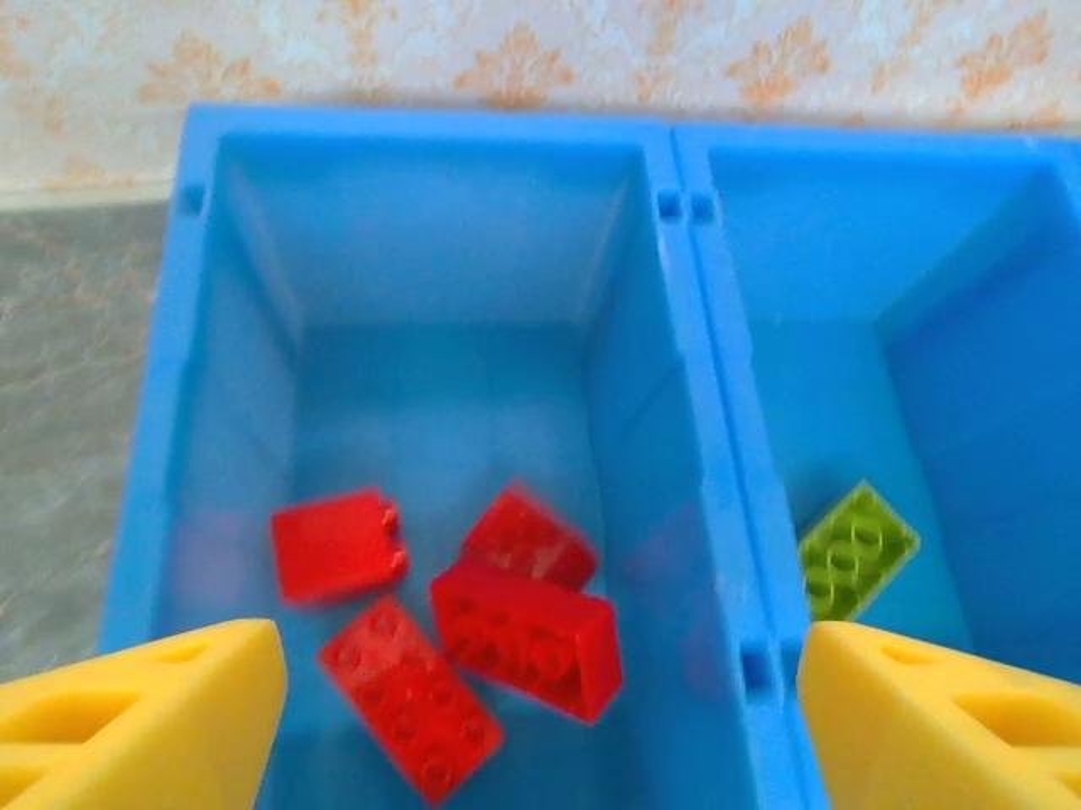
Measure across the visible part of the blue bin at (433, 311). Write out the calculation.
Actual size ≈ 15.0 cm
Opposite edges: (132, 459), (735, 459)
Apparent size = 735 - 132 = 603 px
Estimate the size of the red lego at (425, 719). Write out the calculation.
Actual size ≈ 6.4 cm
Opposite edges: (348, 626), (470, 773)
Apparent size = √((470 - 348)² + (773 - 626)²) = 191 px
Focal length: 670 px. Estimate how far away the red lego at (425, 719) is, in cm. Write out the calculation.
Depth = focal length · actual size / apparent size = 670 · 6.4 / 191 = 22.5 cm
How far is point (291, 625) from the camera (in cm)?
24.4
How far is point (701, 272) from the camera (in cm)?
19.8
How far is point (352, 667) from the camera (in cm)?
22.7
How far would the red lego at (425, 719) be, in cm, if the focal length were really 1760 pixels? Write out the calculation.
Depth = focal length · actual size / apparent size = 1760 · 6.4 / 191 = 59.0 cm
